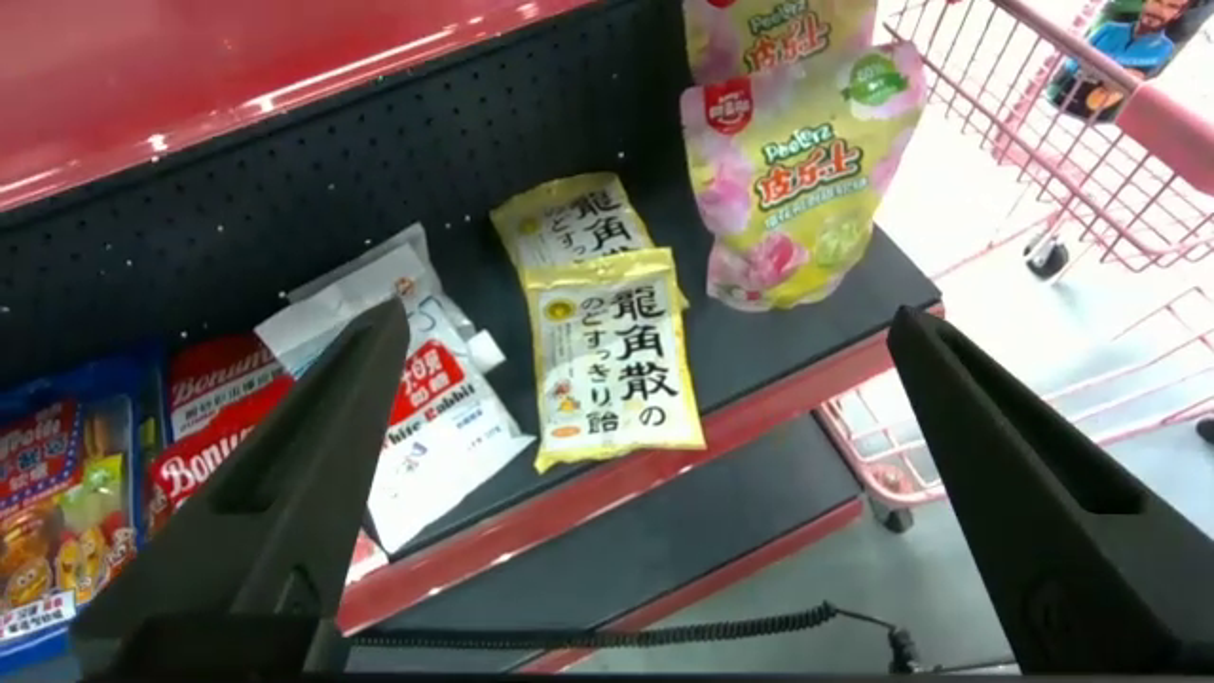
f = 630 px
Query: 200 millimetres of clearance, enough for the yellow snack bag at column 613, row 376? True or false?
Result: True.
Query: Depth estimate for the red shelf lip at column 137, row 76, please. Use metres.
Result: It's roughly 0.128 metres from the lens.
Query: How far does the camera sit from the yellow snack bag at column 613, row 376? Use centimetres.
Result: Looks like 49.8 centimetres.
